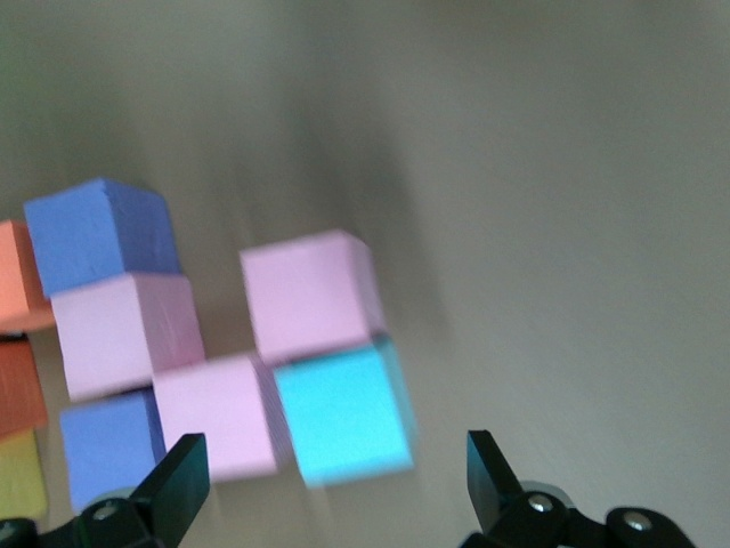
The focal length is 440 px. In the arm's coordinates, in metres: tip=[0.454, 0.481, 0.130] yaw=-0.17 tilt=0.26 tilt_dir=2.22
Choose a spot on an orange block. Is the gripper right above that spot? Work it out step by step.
Orange block: pixel (24, 305)
Where the gripper would land: (370, 398)
Offset right in the picture ~ -0.218 m
Offset up in the picture ~ 0.051 m
Picture right, in the arm's axes = (cos(yaw), sin(yaw)) = (cos(-0.17), sin(-0.17)) = (0.986, -0.169)
Picture up, in the arm's axes = (-sin(yaw), cos(yaw)) = (0.169, 0.986)
Move = offset right * picture right + offset up * picture up = -0.218 * (0.986, -0.169) + 0.051 * (0.169, 0.986) = (-0.206, 0.087) m
Target = tip + move = (0.454, 0.481) + (-0.206, 0.087) = (0.248, 0.568) m
Distance to move = sqrt((-0.206)**2 + 0.087**2) = 0.224 m
Lined up (within 0.02 m)? 0.224 >= 0.02, so no
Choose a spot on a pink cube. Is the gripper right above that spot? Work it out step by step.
Pink cube: pixel (224, 399)
Where the gripper would land: (370, 398)
Offset right in the picture ~ -0.085 m
Offset up in the picture ~ -0.003 m
Picture right, in the arm's axes = (cos(yaw), sin(yaw)) = (cos(-0.17), sin(-0.17)) = (0.986, -0.169)
Picture up, in the arm's axes = (-sin(yaw), cos(yaw)) = (0.169, 0.986)
Move = offset right * picture right + offset up * picture up = -0.085 * (0.986, -0.169) + (-0.003) * (0.169, 0.986) = (-0.084, 0.011) m
Target = tip + move = (0.454, 0.481) + (-0.084, 0.011) = (0.370, 0.492) m
Distance to move = sqrt((-0.084)**2 + 0.011**2) = 0.085 m
Lined up (within 0.02 m)? 0.085 >= 0.02, so no
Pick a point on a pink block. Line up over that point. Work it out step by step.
Pink block: pixel (128, 325)
Where the gripper would land: (370, 398)
Offset right in the picture ~ -0.147 m
Offset up in the picture ~ 0.038 m
Picture right, in the arm's axes = (cos(yaw), sin(yaw)) = (cos(-0.17), sin(-0.17)) = (0.986, -0.169)
Picture up, in the arm's axes = (-sin(yaw), cos(yaw)) = (0.169, 0.986)
Move = offset right * picture right + offset up * picture up = -0.147 * (0.986, -0.169) + 0.038 * (0.169, 0.986) = (-0.139, 0.062) m
Target = tip + move = (0.454, 0.481) + (-0.139, 0.062) = (0.315, 0.543) m
Distance to move = sqrt((-0.139)**2 + 0.062**2) = 0.152 m
Lined up before moving (within 0.02 m)? 0.152 >= 0.02, so no
